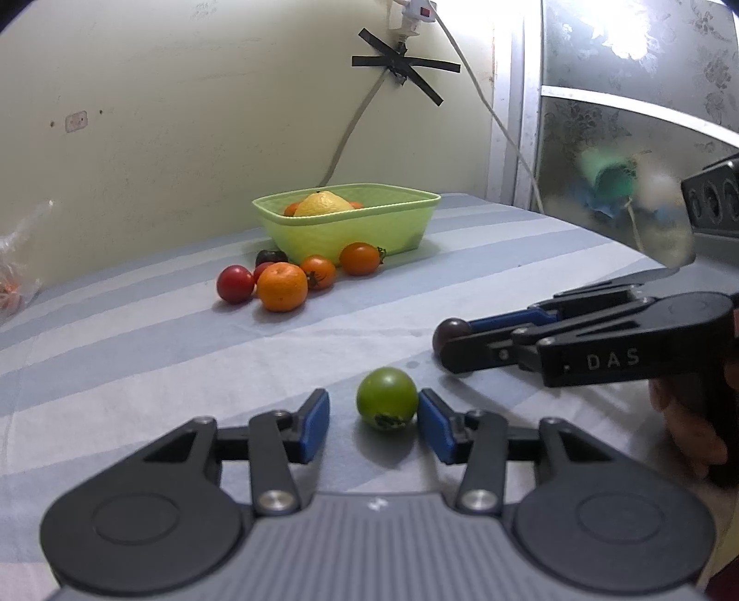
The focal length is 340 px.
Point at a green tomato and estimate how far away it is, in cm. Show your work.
Position in the image: (387, 398)
Edges: (387, 367), (387, 431)
Apparent span = 431 - 367 = 64 px
Actual span ≈ 2.9 cm
Depth = focal length * actual span / apparent span = 340 * 2.9 / 64 = 15.4 cm
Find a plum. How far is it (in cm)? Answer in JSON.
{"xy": [451, 328], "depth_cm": 19.4}
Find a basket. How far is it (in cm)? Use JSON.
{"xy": [347, 231], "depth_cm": 29.8}
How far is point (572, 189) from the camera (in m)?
0.602
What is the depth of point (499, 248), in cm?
37.5
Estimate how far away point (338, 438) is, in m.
0.157
